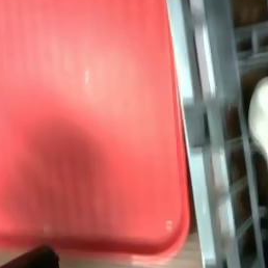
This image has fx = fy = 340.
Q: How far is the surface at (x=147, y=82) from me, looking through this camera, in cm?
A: ~31.7 cm.
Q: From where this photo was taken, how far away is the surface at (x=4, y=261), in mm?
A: ~437 mm.
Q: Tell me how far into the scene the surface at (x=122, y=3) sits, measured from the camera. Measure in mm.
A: ~325 mm.
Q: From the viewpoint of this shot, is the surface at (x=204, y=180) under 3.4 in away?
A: No.
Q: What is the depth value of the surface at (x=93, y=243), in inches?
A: ~14.1 in.
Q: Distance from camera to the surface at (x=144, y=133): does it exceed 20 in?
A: No.
